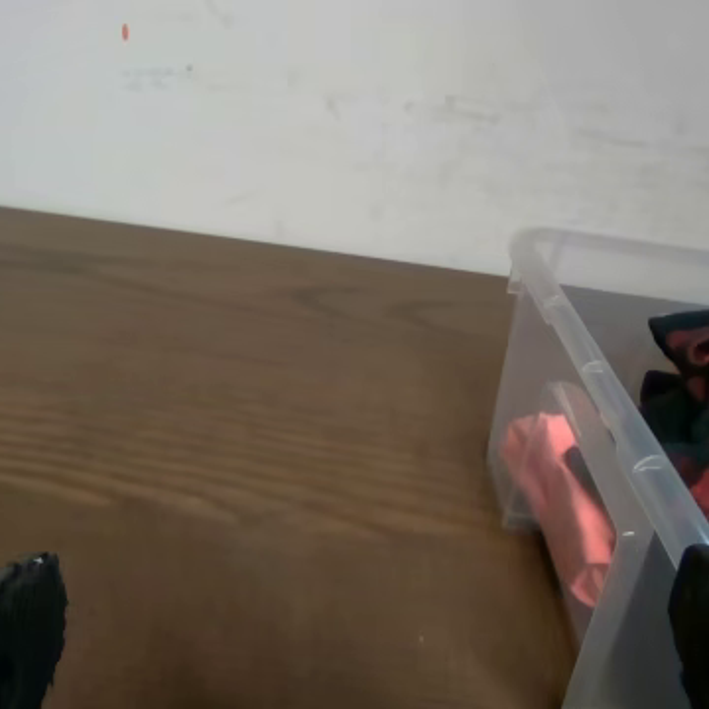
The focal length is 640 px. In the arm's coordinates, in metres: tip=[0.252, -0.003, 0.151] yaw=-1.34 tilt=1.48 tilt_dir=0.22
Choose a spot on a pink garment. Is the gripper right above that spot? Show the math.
Pink garment: pixel (536, 442)
Where the gripper would land: below the picture
Gap right in the picture ≈ 0.104 m
Gap up in the picture ≈ 0.177 m
Picture right, in the arm's axes = (cos(yaw), sin(yaw)) = (cos(-1.34), sin(-1.34)) = (0.229, -0.973)
Picture up, in the arm's axes = (-sin(yaw), cos(yaw)) = (0.973, 0.229)
Move = gap right * picture right + gap up * picture up = 0.104 * (0.229, -0.973) + 0.177 * (0.973, 0.229) = (0.196, -0.061) m
Goal = tip + move = (0.252, -0.003) + (0.196, -0.061) = (0.448, -0.064) m
Length of the move = sqrt(0.196^2 + (-0.061)^2) = 0.205 m
Lined up (within 0.02 m)? 0.205 >= 0.02, so no
